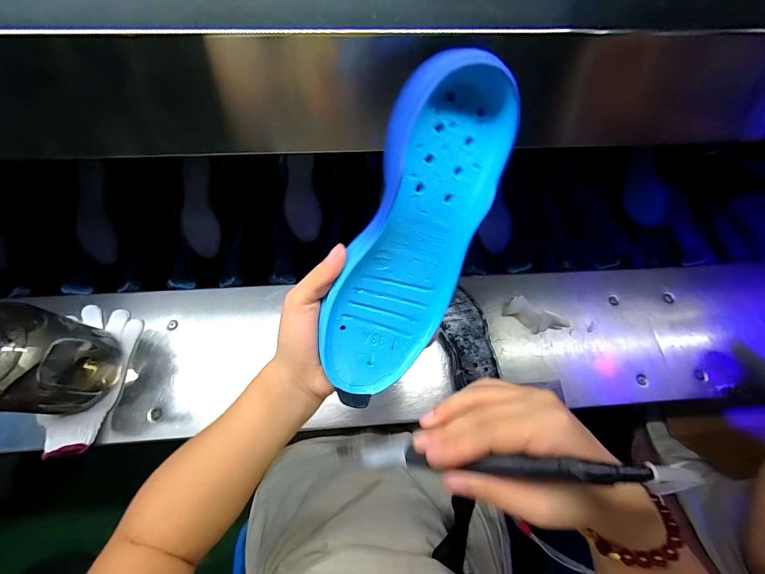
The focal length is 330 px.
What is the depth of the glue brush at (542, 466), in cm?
18.9
